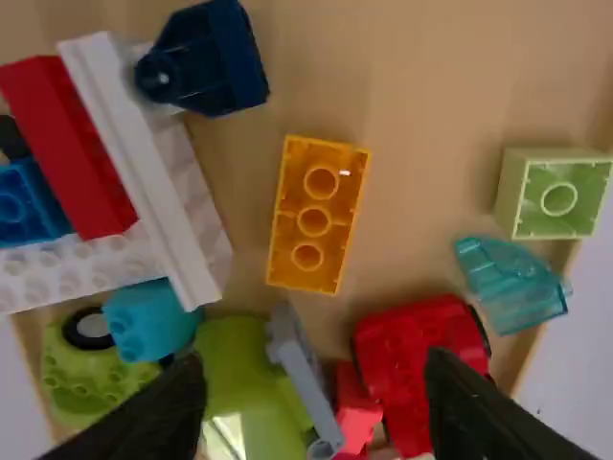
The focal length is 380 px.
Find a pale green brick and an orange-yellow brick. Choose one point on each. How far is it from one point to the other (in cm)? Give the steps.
Pale green brick: at (522, 191), depth ≈ 14.0 cm
Orange-yellow brick: at (315, 216), depth ≈ 15.2 cm
Offset across the image ≈ 7.9 cm
Depth offset = 15.2 − 14.0 = 1.2 cm
Total distance = √(offset across the image² + depth offset²) = √(7.9² + 1.2²) = 8.0 cm
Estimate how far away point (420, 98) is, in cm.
15.0
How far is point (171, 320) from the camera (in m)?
0.172
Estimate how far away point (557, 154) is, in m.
0.143
